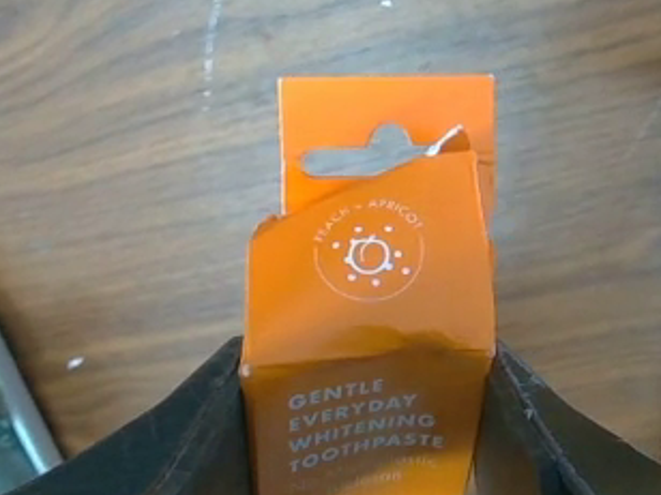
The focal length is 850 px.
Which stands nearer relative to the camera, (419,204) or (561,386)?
(419,204)

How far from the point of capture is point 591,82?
8.49 inches

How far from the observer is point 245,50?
253mm

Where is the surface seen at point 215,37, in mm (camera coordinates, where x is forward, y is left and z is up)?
(256, 34, 63)

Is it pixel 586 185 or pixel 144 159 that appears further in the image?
pixel 144 159

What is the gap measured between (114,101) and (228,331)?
0.090 meters

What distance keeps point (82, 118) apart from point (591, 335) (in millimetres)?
182

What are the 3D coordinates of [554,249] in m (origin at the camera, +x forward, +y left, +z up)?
(0.242, -0.065, -0.001)

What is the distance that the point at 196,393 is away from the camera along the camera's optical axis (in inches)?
4.47

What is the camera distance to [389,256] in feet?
0.404

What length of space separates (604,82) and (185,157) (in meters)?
0.136

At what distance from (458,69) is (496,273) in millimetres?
63

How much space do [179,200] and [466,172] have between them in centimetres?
17.9

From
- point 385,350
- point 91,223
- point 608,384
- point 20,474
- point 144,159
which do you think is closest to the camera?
point 385,350

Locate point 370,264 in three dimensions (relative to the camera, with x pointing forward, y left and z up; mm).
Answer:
(123, -6, -3)

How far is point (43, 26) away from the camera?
11.02 inches

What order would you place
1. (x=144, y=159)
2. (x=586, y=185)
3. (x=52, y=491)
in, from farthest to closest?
(x=144, y=159)
(x=586, y=185)
(x=52, y=491)

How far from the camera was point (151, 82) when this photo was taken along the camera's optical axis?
0.273m

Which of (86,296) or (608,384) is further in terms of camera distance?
(86,296)

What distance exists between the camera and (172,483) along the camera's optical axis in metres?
0.083

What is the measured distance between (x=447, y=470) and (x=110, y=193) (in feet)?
0.649

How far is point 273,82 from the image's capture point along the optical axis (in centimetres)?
25.4

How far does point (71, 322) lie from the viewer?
343 millimetres
